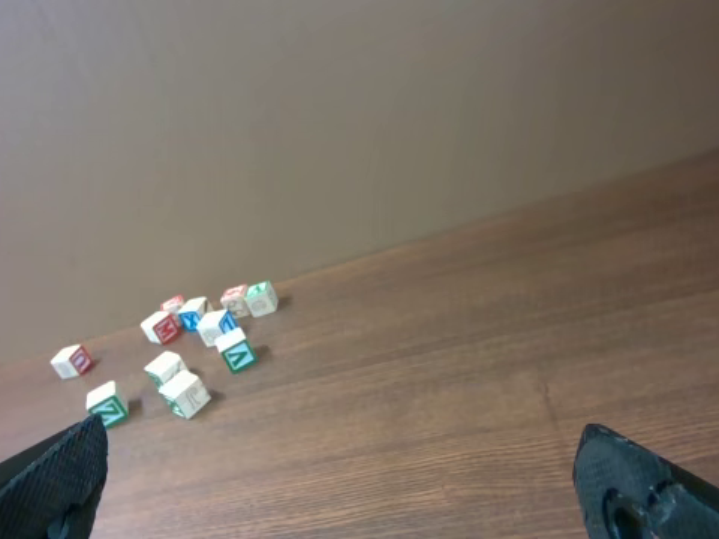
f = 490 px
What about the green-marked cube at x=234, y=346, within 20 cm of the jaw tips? no
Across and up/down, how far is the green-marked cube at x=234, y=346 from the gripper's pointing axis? 11.3 cm to the left, 21.1 cm down
